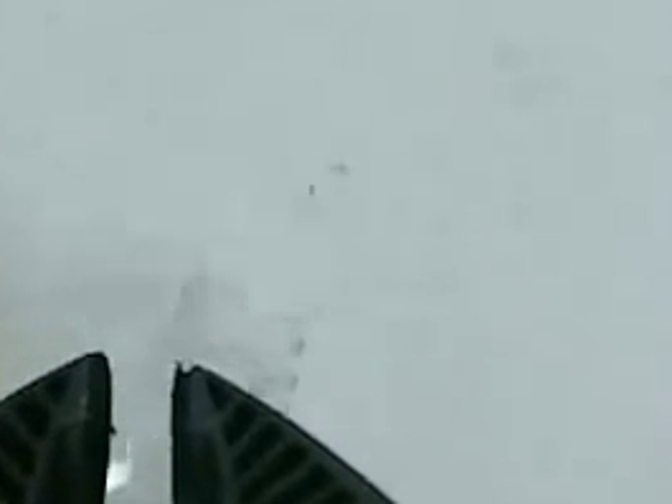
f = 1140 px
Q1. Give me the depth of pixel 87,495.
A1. 12.4cm

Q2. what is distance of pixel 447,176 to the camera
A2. 17.6cm

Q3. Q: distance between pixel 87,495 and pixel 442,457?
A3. 7.6cm

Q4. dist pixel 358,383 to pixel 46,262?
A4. 5.2cm

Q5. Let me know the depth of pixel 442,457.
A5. 18.5cm

